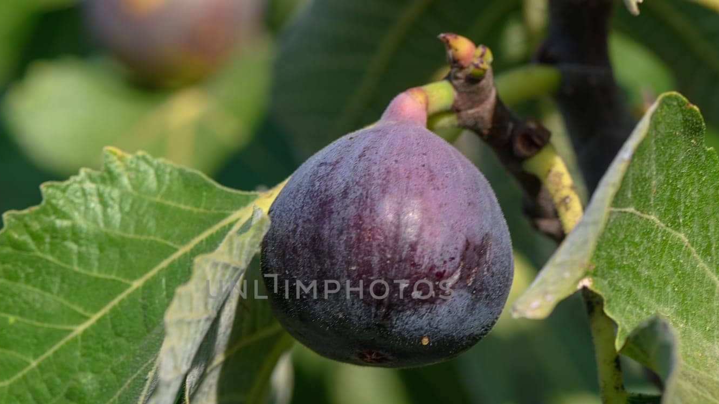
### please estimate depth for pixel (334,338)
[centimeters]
26.2

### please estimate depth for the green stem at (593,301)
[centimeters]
28.4

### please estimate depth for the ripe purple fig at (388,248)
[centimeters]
25.1

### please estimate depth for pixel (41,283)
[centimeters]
30.0

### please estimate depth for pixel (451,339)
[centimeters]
26.2

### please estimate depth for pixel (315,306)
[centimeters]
25.8

